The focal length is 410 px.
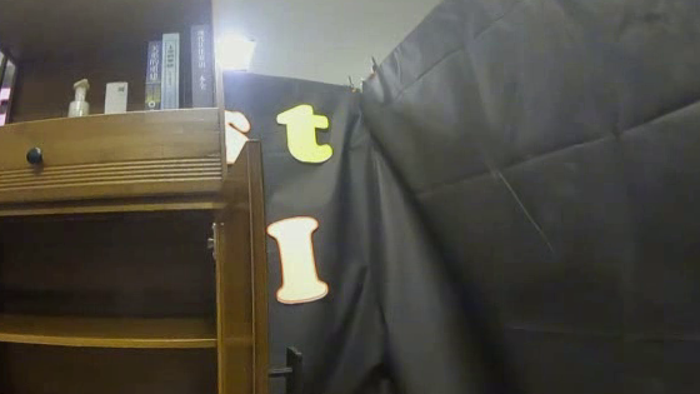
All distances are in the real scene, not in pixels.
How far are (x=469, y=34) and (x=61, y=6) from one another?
3.281 ft

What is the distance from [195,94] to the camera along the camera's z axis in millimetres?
663

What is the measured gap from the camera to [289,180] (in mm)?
1355

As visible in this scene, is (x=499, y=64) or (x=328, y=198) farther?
(x=328, y=198)

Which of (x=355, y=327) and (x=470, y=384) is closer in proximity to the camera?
(x=470, y=384)

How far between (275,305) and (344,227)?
0.381 m

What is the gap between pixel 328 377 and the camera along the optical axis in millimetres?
1129

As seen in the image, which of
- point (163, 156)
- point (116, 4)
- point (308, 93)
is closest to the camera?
point (163, 156)

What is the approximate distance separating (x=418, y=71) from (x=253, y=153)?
1.100 metres

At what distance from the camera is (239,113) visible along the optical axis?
55.04 inches

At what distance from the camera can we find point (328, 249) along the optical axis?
1.297 metres

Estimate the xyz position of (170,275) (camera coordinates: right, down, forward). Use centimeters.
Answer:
(-35.0, 17.7, 71.9)

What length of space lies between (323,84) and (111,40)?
38.70 inches

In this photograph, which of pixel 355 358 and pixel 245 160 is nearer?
pixel 245 160

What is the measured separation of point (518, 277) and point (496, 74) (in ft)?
1.699

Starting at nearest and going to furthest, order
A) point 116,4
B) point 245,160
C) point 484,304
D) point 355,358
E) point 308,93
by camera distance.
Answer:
point 245,160 → point 116,4 → point 484,304 → point 355,358 → point 308,93

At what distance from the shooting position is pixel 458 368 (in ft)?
2.926

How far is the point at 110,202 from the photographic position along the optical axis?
445 mm

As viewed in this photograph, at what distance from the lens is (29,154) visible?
0.400 meters

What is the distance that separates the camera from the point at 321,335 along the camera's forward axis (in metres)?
1.171

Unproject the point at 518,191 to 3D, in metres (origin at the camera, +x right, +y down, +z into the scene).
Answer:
(0.371, -0.022, 0.822)

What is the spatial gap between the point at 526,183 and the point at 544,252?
16.0 cm

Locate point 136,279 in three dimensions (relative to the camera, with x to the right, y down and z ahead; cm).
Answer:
(-41.3, 18.4, 69.0)
